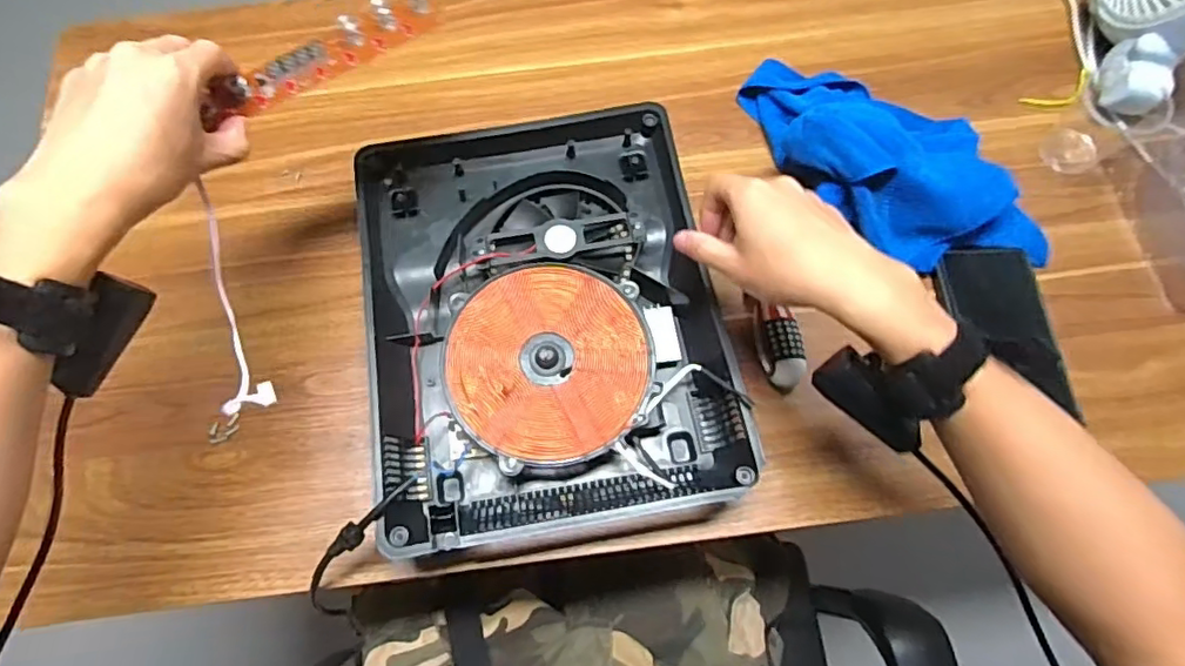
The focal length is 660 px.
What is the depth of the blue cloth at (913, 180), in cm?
56.8
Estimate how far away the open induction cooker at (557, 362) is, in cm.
53.1
